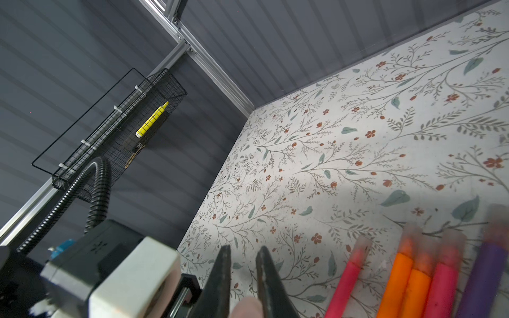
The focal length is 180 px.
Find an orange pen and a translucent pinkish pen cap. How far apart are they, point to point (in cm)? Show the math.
Orange pen: at (419, 281), depth ≈ 17.6 cm
Translucent pinkish pen cap: at (359, 253), depth ≈ 22.4 cm
Gap in the image plane ≈ 2.8 cm
Depth gap = 22.4 - 17.6 = 4.8 cm
Straight-line distance = sqrt(gap in the image plane^2 + depth gap^2) = sqrt(2.8^2 + 4.8^2) = 5.6 cm
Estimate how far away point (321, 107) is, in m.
0.468
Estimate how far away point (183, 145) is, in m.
0.676
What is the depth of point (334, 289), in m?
0.231
